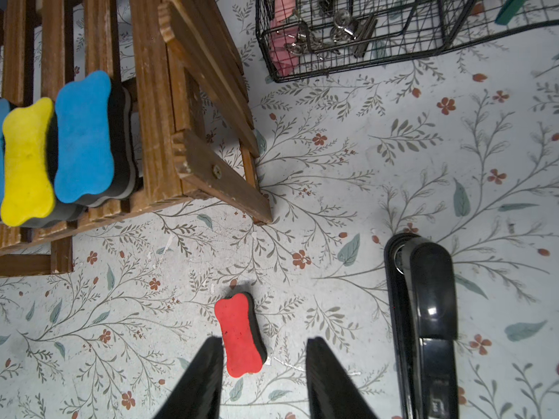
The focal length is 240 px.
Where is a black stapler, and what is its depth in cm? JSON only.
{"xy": [419, 274], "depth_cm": 17.8}
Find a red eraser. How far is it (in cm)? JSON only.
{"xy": [247, 354], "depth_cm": 23.7}
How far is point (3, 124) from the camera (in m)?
0.155
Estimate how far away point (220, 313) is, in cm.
25.1
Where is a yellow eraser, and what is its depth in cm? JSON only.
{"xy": [29, 201], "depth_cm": 14.3}
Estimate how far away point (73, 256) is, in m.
0.340
